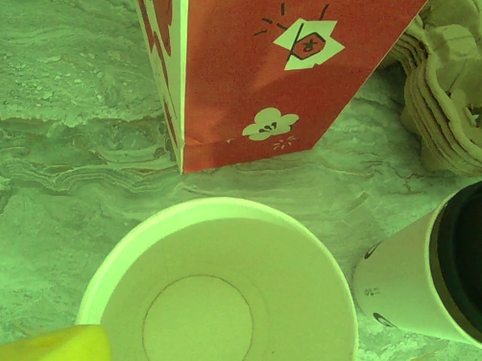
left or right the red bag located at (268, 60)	left
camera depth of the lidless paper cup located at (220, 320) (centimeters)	21.7
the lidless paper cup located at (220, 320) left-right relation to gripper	left
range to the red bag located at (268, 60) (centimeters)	17.7
